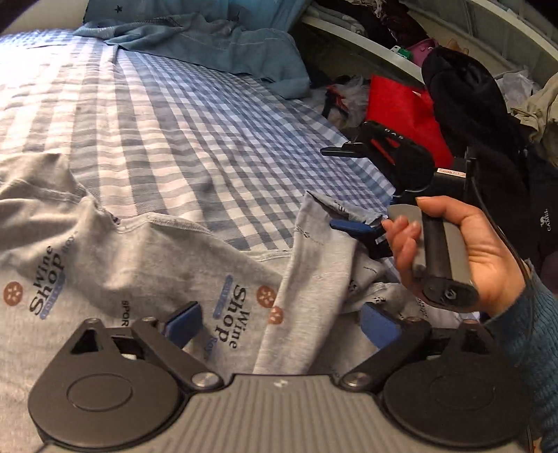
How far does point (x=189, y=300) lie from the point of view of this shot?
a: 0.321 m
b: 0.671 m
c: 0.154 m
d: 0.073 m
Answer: c
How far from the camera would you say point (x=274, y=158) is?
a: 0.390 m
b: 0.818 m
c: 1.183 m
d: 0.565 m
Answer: a
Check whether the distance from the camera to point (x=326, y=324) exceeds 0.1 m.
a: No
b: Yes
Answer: b
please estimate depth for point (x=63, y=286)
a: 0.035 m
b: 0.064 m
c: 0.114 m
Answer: c
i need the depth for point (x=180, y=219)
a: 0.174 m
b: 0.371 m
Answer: a
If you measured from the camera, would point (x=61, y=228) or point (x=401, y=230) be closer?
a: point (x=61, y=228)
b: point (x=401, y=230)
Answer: a
